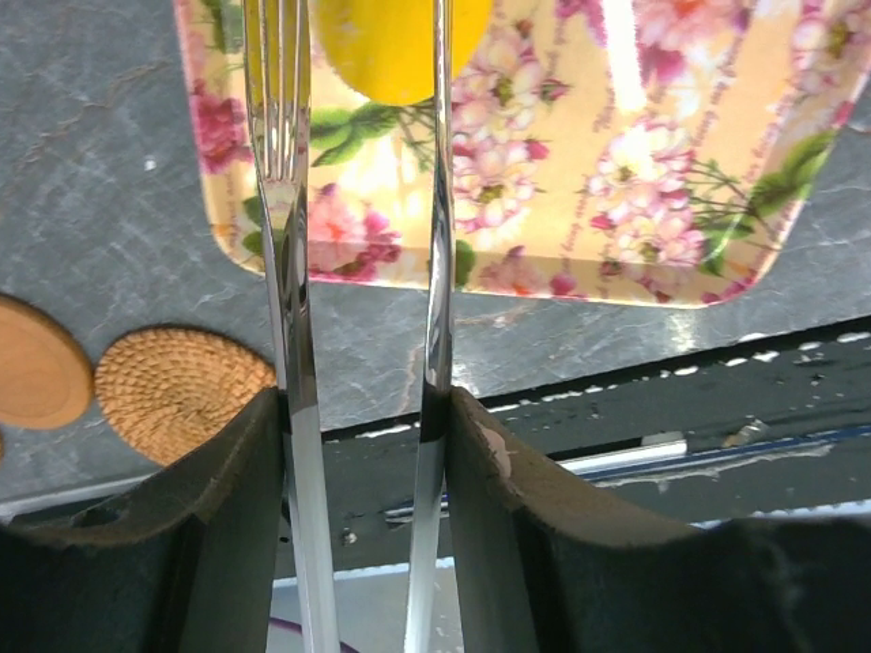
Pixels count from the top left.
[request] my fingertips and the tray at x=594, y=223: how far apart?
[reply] 132 mm
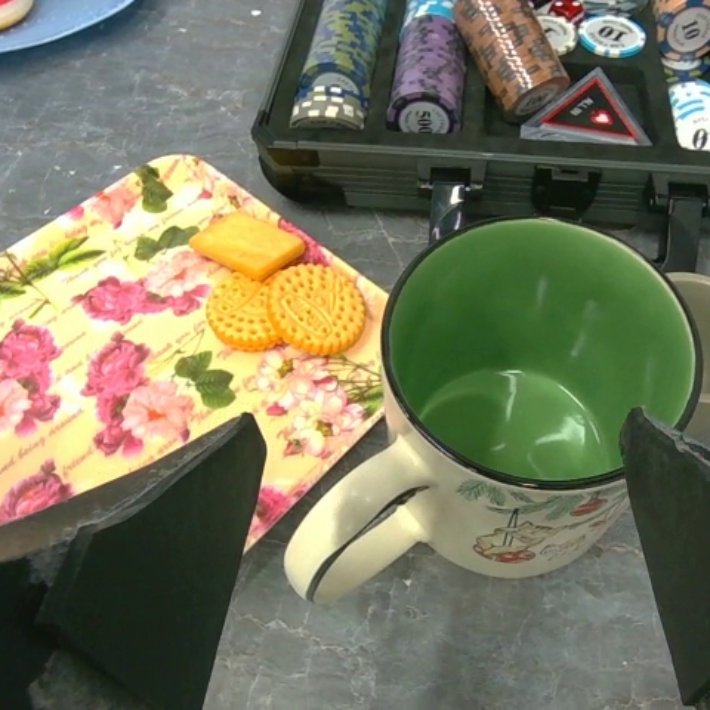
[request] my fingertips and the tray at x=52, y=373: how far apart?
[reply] 245 mm
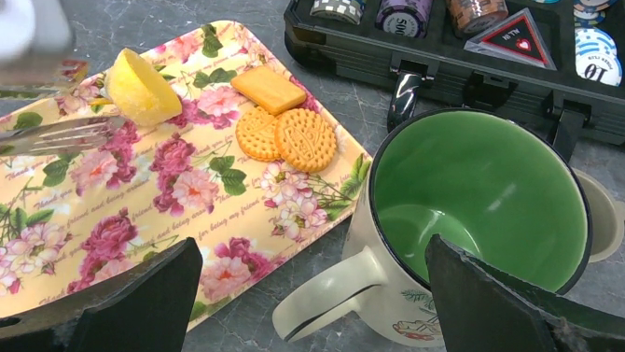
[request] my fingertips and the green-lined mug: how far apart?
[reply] 133 mm
